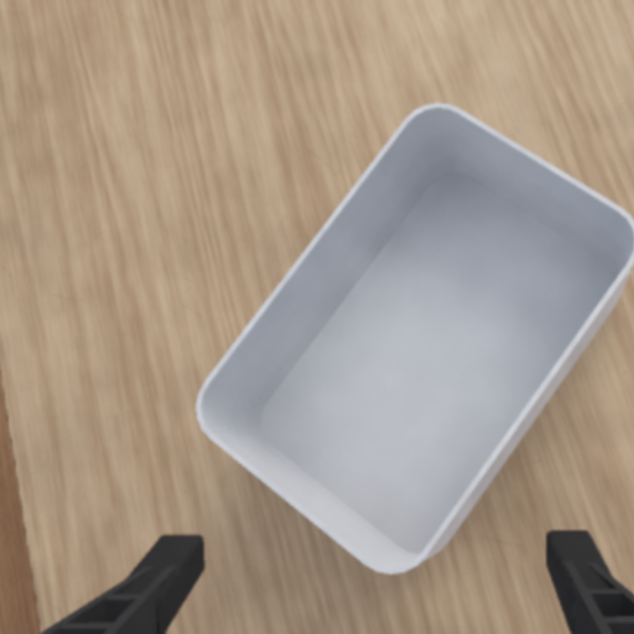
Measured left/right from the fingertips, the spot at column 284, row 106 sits 8.1 cm left.
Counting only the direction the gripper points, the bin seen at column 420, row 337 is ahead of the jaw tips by 30.4 cm.
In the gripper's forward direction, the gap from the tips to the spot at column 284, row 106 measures 37.3 cm.
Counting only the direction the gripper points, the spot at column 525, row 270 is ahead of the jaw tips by 30.9 cm.
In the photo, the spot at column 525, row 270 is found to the right of the gripper.
